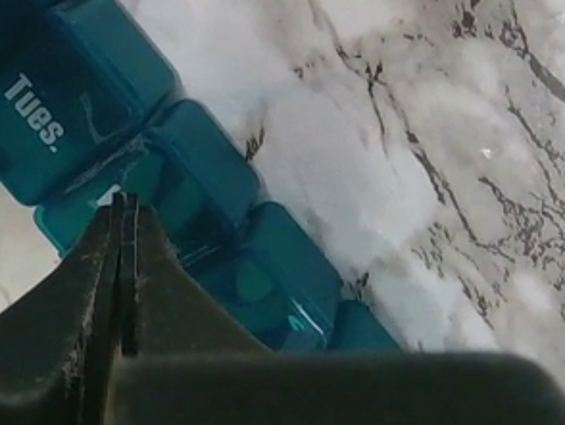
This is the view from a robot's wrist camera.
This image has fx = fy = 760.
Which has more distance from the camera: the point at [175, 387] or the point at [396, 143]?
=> the point at [396, 143]
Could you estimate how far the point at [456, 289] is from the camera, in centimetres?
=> 17.0 cm
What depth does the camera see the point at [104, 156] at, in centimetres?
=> 14.6 cm
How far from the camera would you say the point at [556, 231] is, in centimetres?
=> 15.9 cm
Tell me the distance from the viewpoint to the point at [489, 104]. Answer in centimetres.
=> 14.9 cm
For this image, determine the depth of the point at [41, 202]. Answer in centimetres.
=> 15.2 cm
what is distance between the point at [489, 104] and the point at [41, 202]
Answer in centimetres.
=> 9.0 cm
